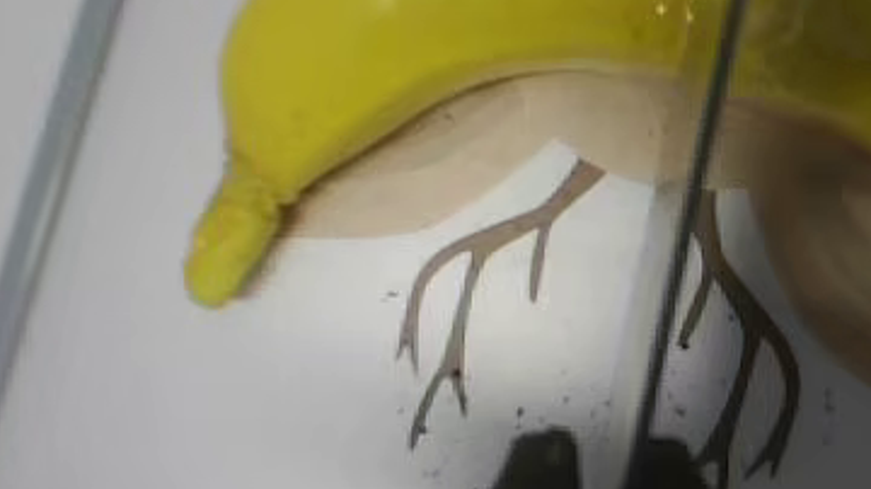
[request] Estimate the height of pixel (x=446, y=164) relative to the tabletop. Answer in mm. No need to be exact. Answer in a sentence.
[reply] Its height is 0 millimetres.
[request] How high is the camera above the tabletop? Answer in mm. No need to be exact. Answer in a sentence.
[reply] It's 195 millimetres up.
